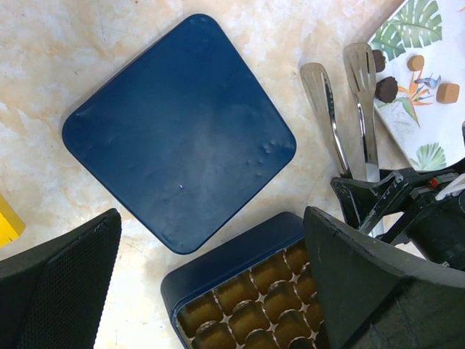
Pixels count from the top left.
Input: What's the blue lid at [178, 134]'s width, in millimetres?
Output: About 185 mm across.
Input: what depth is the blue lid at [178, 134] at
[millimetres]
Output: Looks like 312 mm.
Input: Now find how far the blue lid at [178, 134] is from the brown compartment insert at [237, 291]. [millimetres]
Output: Straight line: 172 mm.
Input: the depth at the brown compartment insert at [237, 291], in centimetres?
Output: The depth is 32.6 cm.
